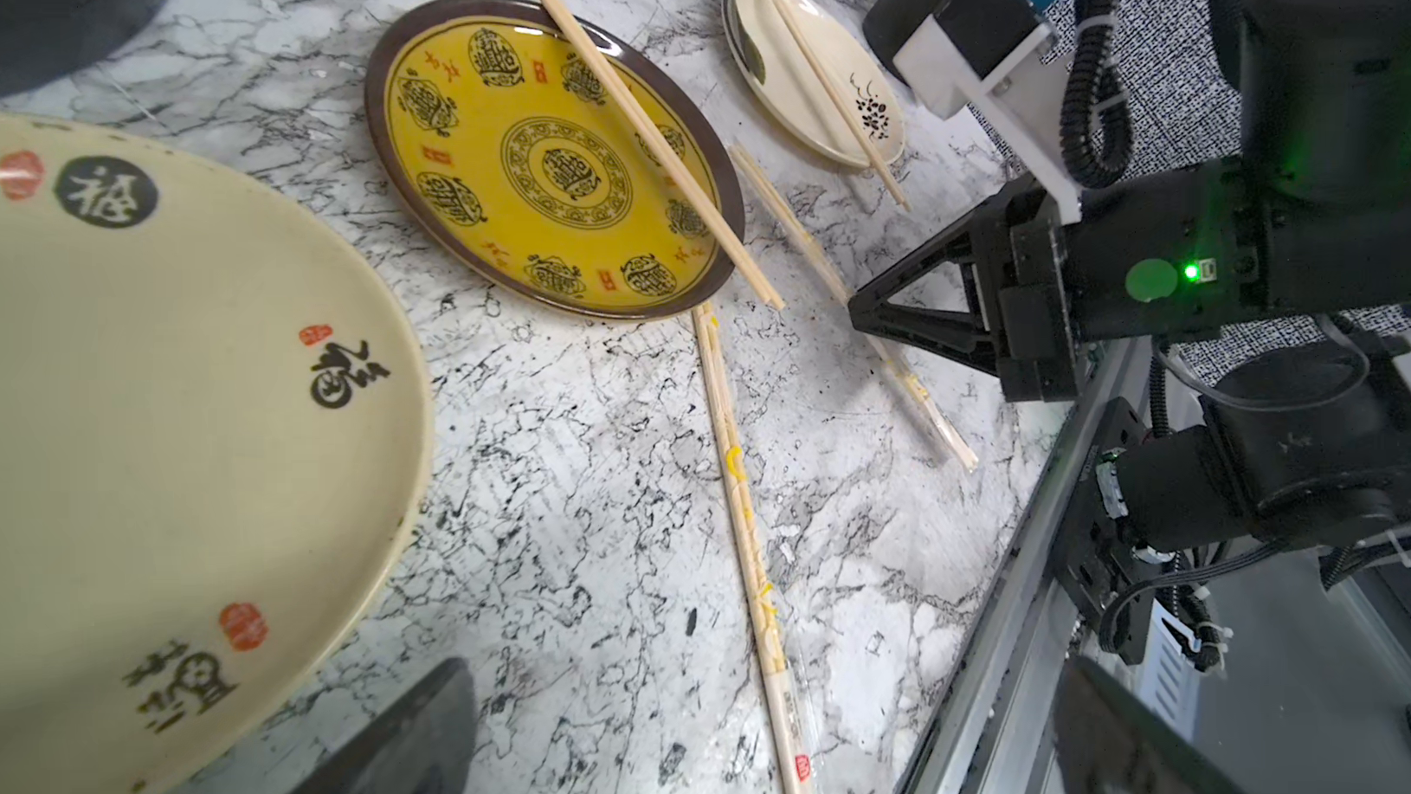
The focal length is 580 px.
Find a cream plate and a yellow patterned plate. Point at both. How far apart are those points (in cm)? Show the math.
Cream plate: pixel (166, 379), depth ≈ 14.0 cm
Yellow patterned plate: pixel (524, 174), depth ≈ 22.6 cm
Offset in the image plane ≈ 8.9 cm
Depth offset = 22.6 − 14.0 = 8.6 cm
Total distance = √(offset in the image plane² + depth offset²) = √(8.9² + 8.6²) = 12.4 cm
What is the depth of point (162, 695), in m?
0.12
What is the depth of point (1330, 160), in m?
0.16
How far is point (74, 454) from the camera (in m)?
0.13
